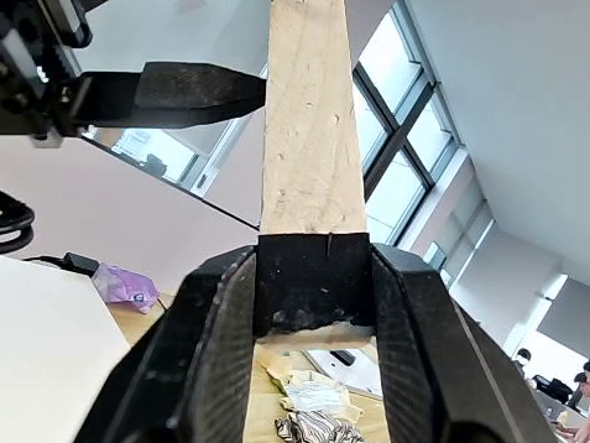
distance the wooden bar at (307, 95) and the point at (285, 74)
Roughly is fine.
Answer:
Straight line: 11 mm.
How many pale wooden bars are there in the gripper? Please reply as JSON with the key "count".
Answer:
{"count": 1}
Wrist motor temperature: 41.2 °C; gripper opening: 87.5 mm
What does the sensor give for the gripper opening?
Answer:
87.5 mm
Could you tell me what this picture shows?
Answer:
A robot's black gripper holds a pale wooden bar with a black band around it, in a bright room with large windows and a cluttered table below.
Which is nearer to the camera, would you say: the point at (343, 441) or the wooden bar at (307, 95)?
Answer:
That's the wooden bar at (307, 95).
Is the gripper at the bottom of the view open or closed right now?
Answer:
Closed on an object
